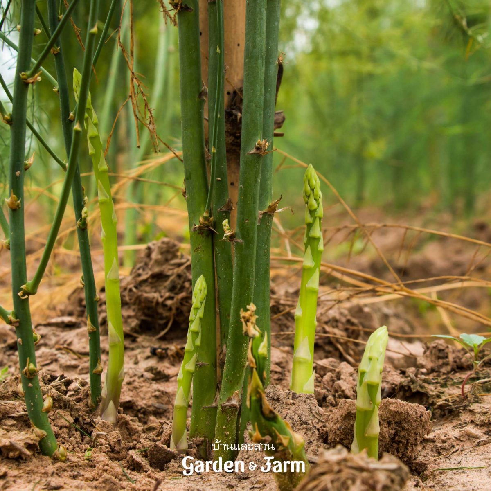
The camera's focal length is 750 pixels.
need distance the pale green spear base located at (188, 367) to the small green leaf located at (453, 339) distance from the pale green spear base located at (188, 367) to the small green leaf located at (453, 339) is roughly 19.6 centimeters
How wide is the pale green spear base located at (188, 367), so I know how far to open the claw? In reality, the pale green spear base located at (188, 367) is 1.0 centimeters wide.
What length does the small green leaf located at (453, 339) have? A ruler laid along the small green leaf located at (453, 339) would read about 3.0 centimeters.
